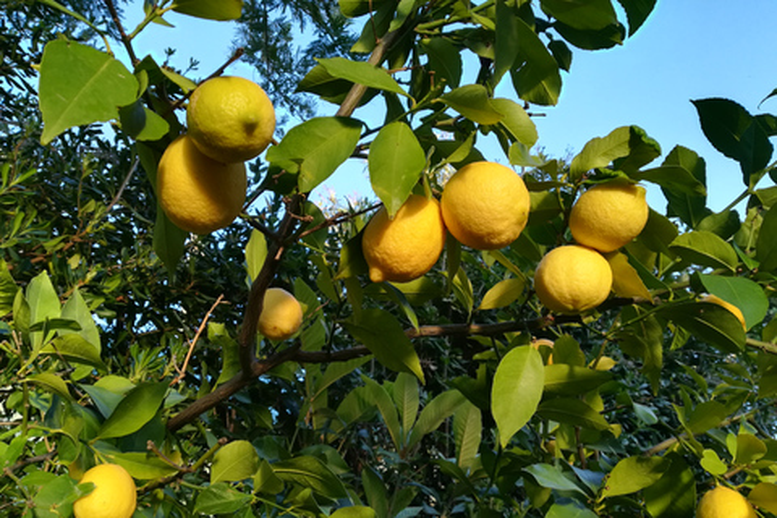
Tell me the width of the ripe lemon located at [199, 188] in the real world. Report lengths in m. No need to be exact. To fit around the ripe lemon located at [199, 188], the fingers should spread 0.07 metres.
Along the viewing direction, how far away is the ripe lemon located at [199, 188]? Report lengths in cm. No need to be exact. The range from the camera to the ripe lemon located at [199, 188] is 57 centimetres.
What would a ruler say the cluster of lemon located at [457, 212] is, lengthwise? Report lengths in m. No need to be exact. In real life, the cluster of lemon located at [457, 212] is about 0.13 metres long.
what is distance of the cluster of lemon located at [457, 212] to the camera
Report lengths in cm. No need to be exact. The distance between the lens and the cluster of lemon located at [457, 212] is 61 centimetres.
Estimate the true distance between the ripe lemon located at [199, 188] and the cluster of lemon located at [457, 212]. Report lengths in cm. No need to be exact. The Euclidean distance from the ripe lemon located at [199, 188] to the cluster of lemon located at [457, 212] measures 19 centimetres.
